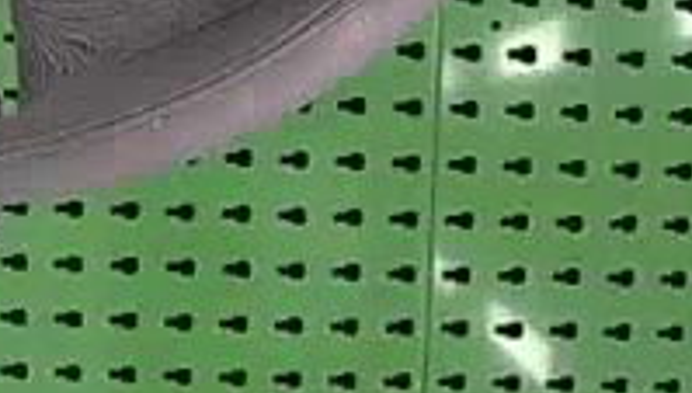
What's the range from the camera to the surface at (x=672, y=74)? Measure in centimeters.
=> 68.6
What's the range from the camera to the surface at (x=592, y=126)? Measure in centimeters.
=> 68.5
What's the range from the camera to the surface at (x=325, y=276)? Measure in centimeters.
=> 68.0
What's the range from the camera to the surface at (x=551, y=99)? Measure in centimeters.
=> 68.0
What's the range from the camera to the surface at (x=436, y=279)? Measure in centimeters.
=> 68.7
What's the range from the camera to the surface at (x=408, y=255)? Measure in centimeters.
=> 68.4
